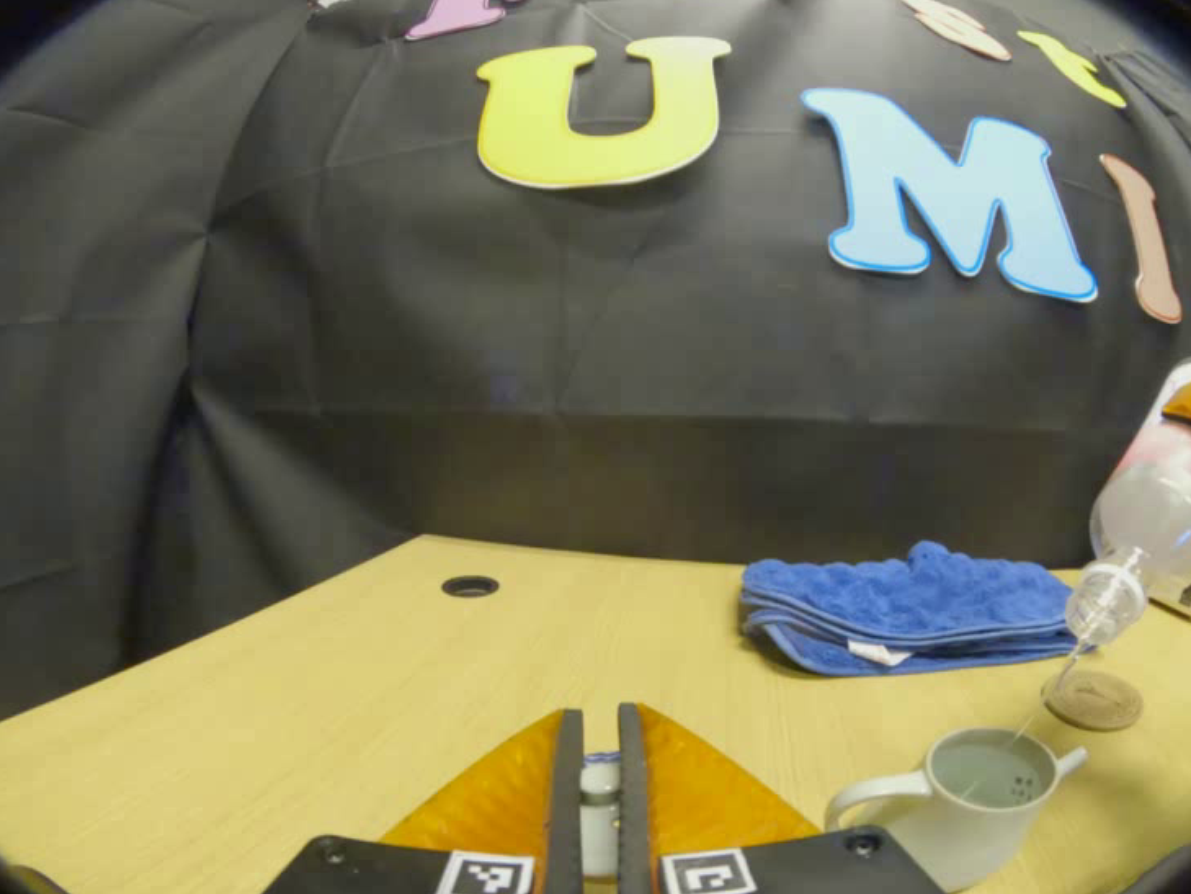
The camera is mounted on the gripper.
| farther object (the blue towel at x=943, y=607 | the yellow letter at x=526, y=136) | The yellow letter. |
